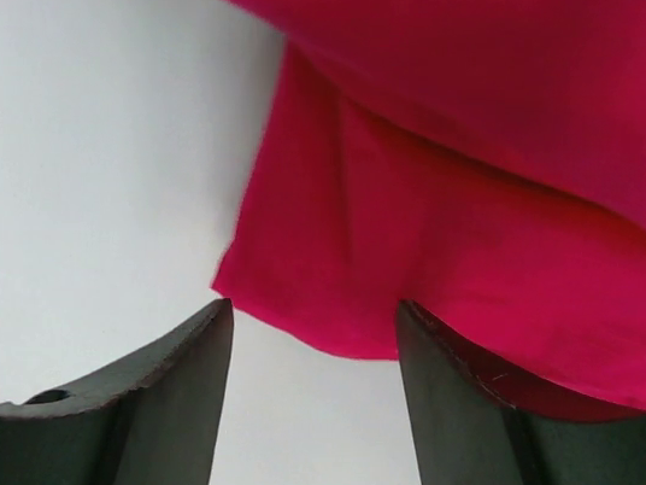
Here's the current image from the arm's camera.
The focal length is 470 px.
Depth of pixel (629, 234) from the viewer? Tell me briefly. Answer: Looking through the camera, pixel (629, 234) is about 14.5 centimetres away.
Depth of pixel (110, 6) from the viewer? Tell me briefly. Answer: Looking through the camera, pixel (110, 6) is about 14.5 centimetres away.
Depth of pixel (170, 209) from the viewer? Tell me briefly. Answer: Looking through the camera, pixel (170, 209) is about 17.3 centimetres away.
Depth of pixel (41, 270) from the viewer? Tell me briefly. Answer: Looking through the camera, pixel (41, 270) is about 18.7 centimetres away.
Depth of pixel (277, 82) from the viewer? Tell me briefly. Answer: Looking through the camera, pixel (277, 82) is about 14.7 centimetres away.
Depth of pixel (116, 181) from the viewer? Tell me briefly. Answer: Looking through the camera, pixel (116, 181) is about 17.0 centimetres away.
